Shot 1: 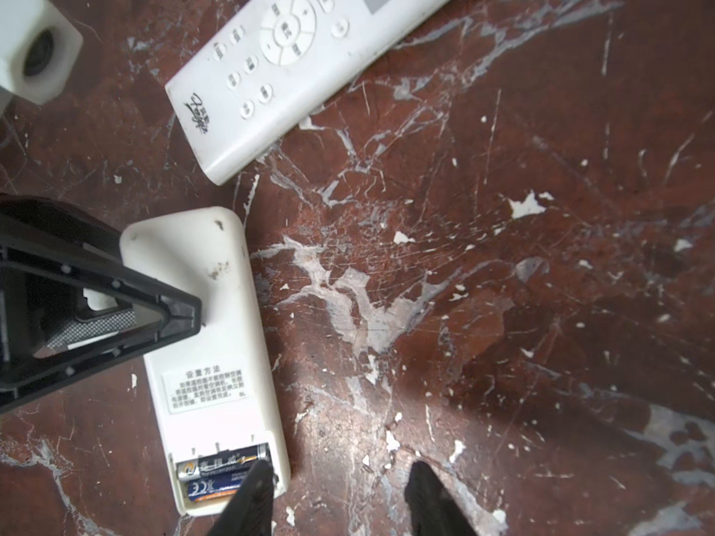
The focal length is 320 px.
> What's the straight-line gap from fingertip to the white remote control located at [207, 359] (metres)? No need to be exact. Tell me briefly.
Looks like 0.08 m.
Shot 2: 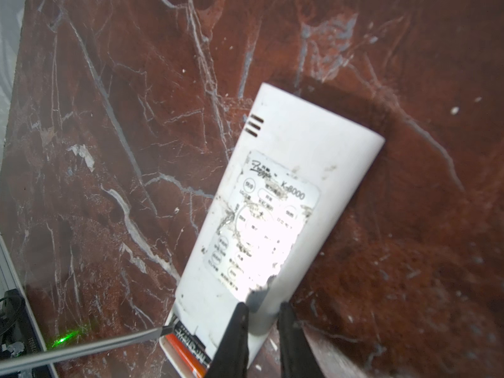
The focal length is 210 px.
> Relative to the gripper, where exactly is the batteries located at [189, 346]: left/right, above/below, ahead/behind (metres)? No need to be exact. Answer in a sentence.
Shift 0.04 m to the left, 0.04 m down and 0.01 m forward.
